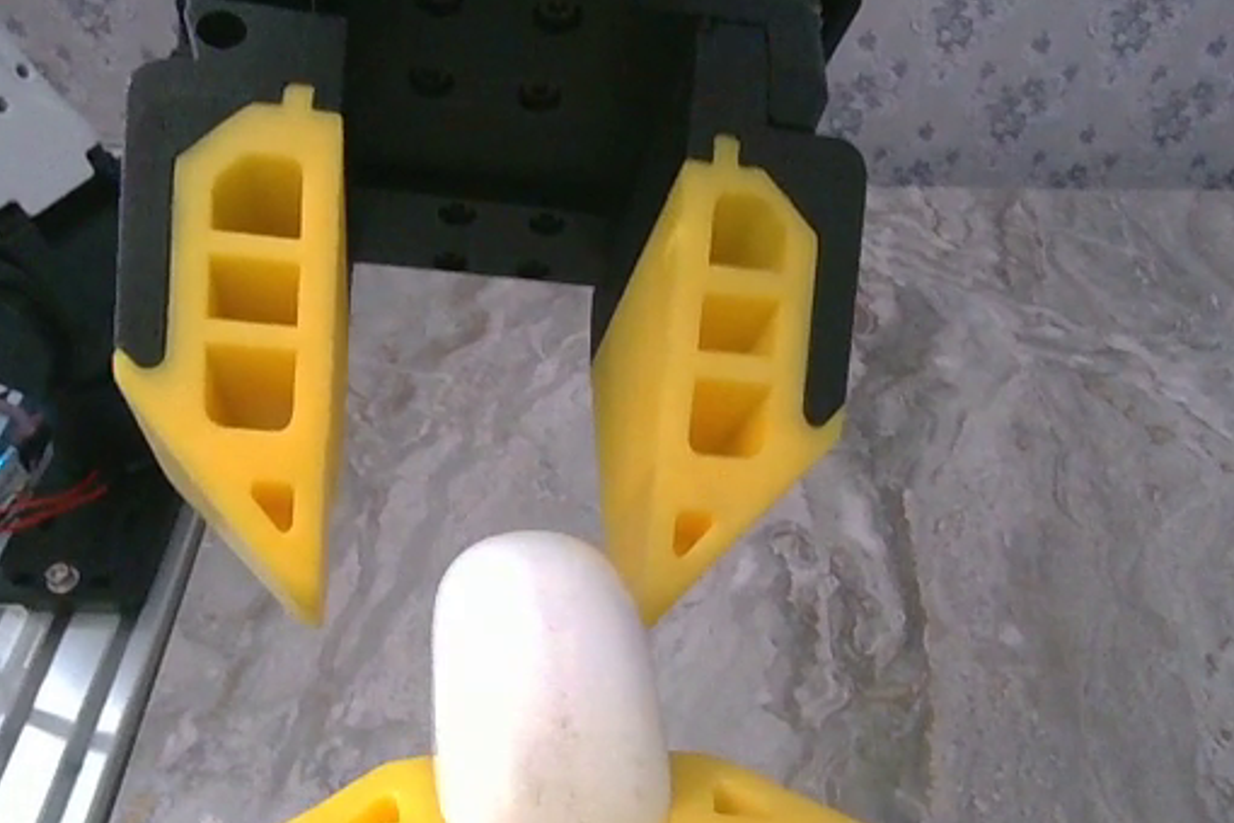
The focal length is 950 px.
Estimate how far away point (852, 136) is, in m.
0.68
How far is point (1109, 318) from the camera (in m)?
0.55
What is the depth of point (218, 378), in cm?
11.7
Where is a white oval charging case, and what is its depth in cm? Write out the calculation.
Pixel: (543, 814)
Endpoints: (437, 789), (669, 782)
Apparent span = sqrt((669 - 437)^2 + (789 - 782)^2) = 232 px
True span: about 1.9 cm
Distance = focal length * true span / apparent span = 950 * 1.9 / 232 = 7.8 cm
